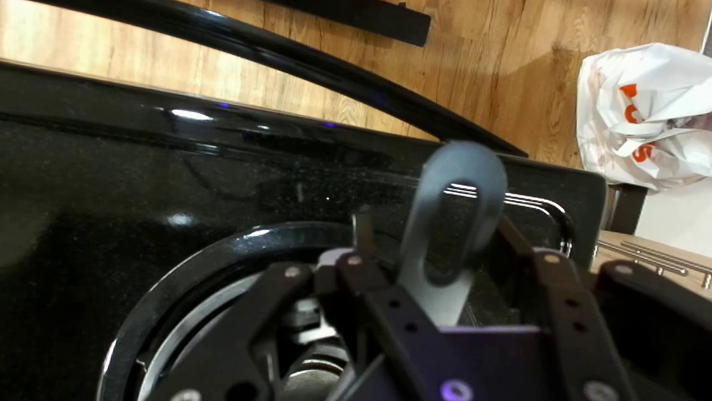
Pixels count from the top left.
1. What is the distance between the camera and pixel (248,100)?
Roughly 1093 millimeters.
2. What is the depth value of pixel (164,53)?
1040 millimeters from the camera.
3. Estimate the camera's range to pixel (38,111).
Roughly 200 millimeters from the viewpoint.
